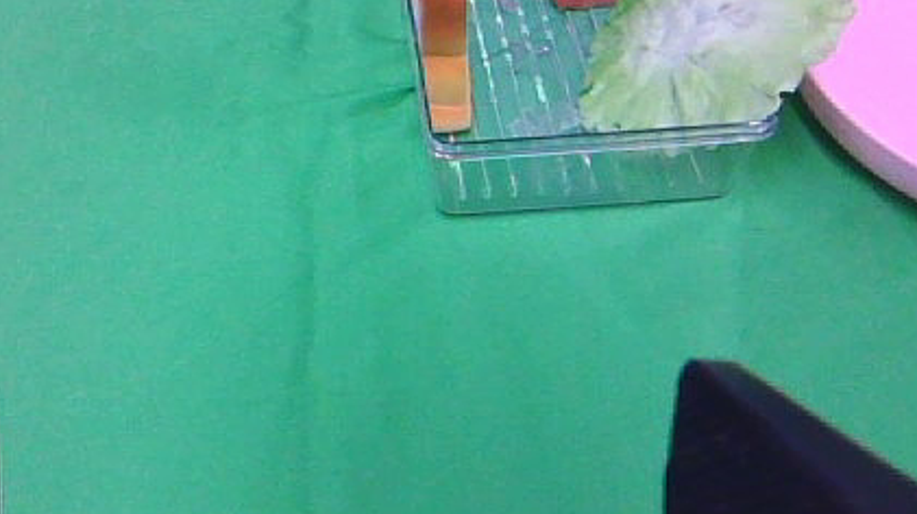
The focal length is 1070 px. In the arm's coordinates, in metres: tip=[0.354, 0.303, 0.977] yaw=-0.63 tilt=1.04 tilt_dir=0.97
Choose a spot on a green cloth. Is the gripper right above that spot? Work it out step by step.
Green cloth: at (57, 125)
Where the gripper would land: below the picture
Gap right in the picture ≈ -0.126 m
Gap up in the picture ≈ 0.262 m
Picture right, in the arm's axes = (cos(yaw), sin(yaw)) = (cos(-0.63), sin(-0.63)) = (0.808, -0.589)
Picture up, in the arm's axes = (-sin(yaw), cos(yaw)) = (0.589, 0.808)
Move = gap right × picture right + gap up × picture up = -0.126 × (0.808, -0.589) + 0.262 × (0.589, 0.808) = (0.053, 0.286) m
Target = tip + move = (0.354, 0.303) + (0.053, 0.286) = (0.407, 0.589) m
Length of the move = √(0.053² + 0.286²) = 0.291 m
Lined up (within 0.02 m)? 0.291 ≥ 0.02, so no
